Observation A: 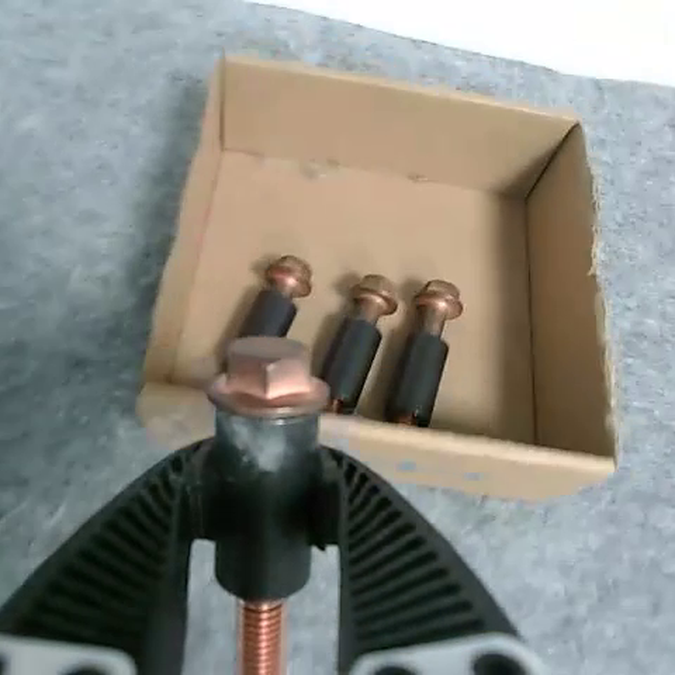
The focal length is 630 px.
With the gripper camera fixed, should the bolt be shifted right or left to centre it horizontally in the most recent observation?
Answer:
Left
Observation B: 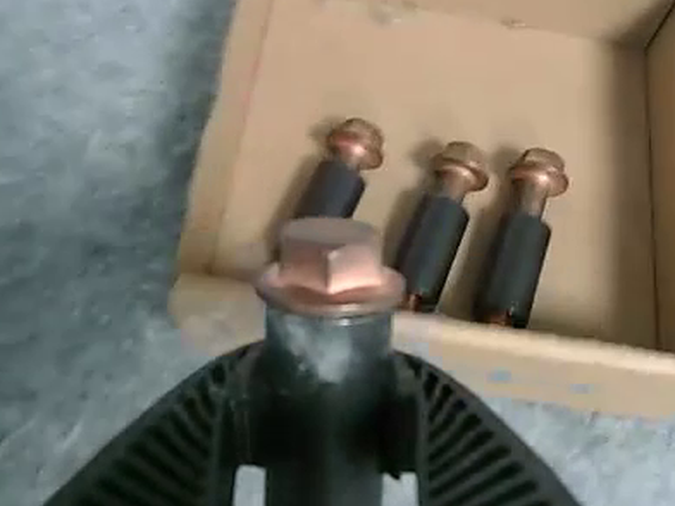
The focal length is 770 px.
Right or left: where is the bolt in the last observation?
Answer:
Right
